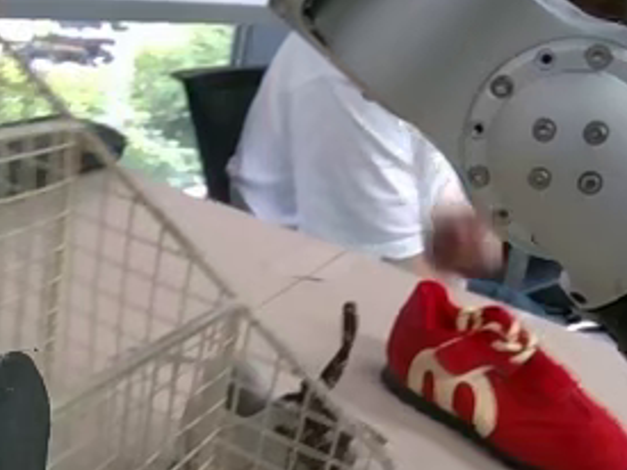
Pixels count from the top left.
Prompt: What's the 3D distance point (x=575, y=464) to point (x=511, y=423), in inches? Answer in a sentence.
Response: The vector from point (x=575, y=464) to point (x=511, y=423) has a length of 1.6 inches.

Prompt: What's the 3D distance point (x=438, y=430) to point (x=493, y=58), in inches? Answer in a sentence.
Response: The vector from point (x=438, y=430) to point (x=493, y=58) has a length of 12.7 inches.

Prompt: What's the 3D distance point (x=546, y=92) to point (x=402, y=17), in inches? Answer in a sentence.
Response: The vector from point (x=546, y=92) to point (x=402, y=17) has a length of 1.6 inches.

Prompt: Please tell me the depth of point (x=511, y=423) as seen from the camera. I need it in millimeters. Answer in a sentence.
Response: The distance between the lens and point (x=511, y=423) is 495 millimeters.

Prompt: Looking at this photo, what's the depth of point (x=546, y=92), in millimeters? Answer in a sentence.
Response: The depth of point (x=546, y=92) is 220 millimeters.

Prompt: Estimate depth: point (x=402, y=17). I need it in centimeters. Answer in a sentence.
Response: Point (x=402, y=17) is at a depth of 22.7 centimeters.

